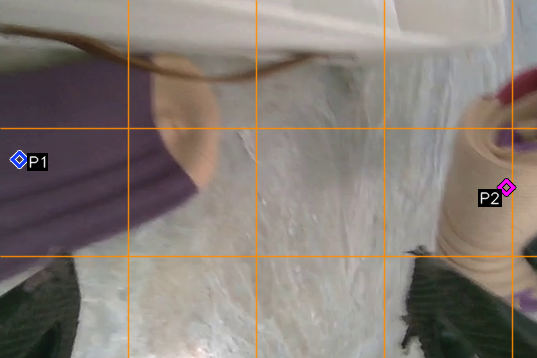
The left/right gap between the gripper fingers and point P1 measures 0.09 metres left.
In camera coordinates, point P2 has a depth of 0.16 metres.
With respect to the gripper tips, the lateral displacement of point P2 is 0.10 metres right.
